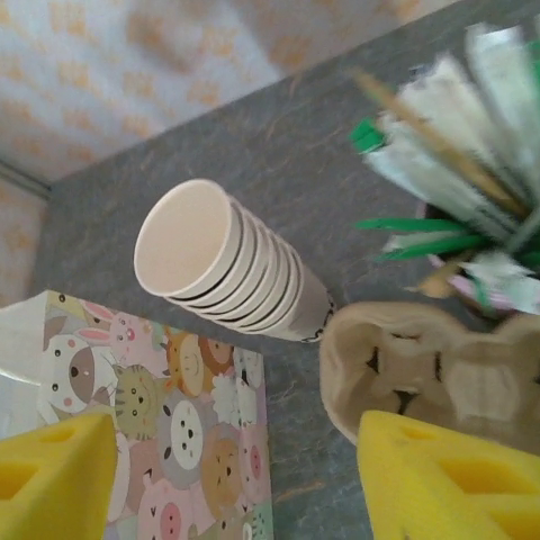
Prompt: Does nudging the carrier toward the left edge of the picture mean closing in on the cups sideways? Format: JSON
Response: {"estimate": "yes"}

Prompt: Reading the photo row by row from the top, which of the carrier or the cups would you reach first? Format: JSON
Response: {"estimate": "the cups"}

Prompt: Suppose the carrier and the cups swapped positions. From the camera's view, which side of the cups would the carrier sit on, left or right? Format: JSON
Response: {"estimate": "left"}

